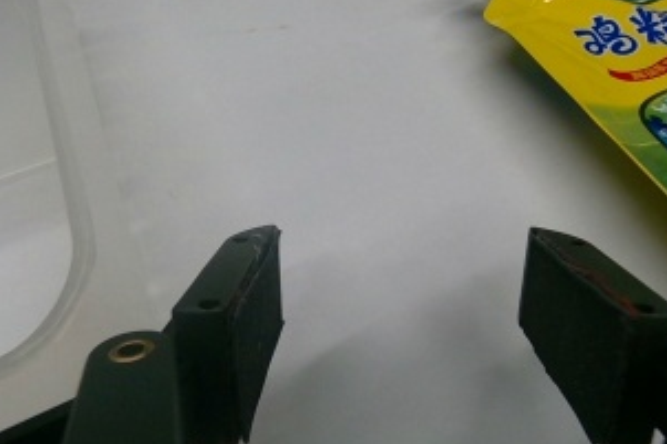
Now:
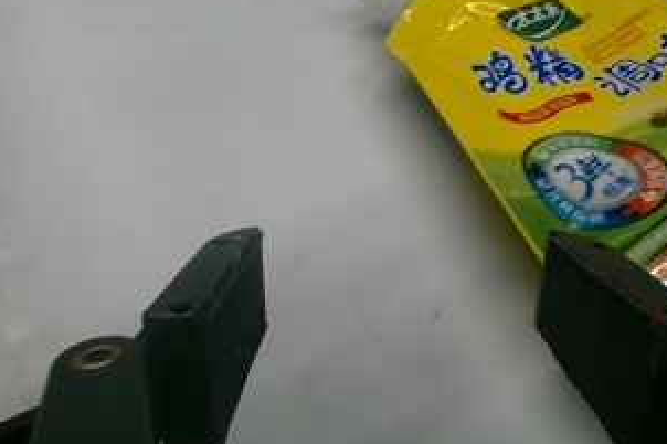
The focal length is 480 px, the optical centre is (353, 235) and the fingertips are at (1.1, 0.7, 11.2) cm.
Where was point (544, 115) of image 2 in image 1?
[659, 72]
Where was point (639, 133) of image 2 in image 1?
out of view
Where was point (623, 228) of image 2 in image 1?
out of view
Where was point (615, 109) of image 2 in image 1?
out of view
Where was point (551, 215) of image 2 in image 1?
out of view
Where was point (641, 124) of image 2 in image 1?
out of view
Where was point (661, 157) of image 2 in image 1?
out of view
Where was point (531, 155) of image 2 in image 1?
[649, 109]
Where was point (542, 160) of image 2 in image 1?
[662, 113]
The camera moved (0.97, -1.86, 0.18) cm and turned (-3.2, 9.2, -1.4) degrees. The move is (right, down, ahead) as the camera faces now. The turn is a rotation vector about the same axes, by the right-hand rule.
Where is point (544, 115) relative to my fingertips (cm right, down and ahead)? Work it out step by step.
In image 1: (659, 72)
Lens distortion: small
With the camera's turn undone = (659, 72) rotated by (3.2, -9.2, 1.4) degrees = (568, 63)
Parallax in y = 63 - 115 = -52 px
Pixels from centre = 63 - 235 = -172 px
Depth = (focal length · move down - pixels from centre · move ahead) / parallax = (480 · (-1.86) - (-172) · 0.18) / (-52) = (-892.8 - (-30.96)) / (-52) = -861.84 / (-52) = 16.6 cm
Right of the camera = (x - centre x) · depth / focal length = (544 - 353) · 16.6 / 480 = 6.6 cm
Down from the camera = (y - centre y) · depth / focal length = (115 - 235) · 16.6 / 480 = -4.2 cm
Offset = (right, down, depth) - fingertips = (6.6, -4.2, 16.6) - (1.1, 0.7, 11.2) = (5.5, -4.9, 5.4) cm
Would closing now pinch that exact spot? no
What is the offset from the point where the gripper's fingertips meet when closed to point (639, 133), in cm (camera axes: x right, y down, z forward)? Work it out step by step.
In image 1: out of view, so can't triangulate
Estimated depth ≈ 14.9 cm
Right of the camera = (x - centre x) · depth / focal length = (639 - 353) · 14.9 / 480 = 8.9 cm
Down from the camera = (y - centre y) · depth / focal length = (133 - 235) · 14.9 / 480 = -3.2 cm
Offset = (right, down, depth) - fingertips = (8.9, -3.2, 14.9) - (1.1, 0.7, 11.2) = (7.8, -3.9, 3.7) cm
Would closing now pinch that exact spot? no
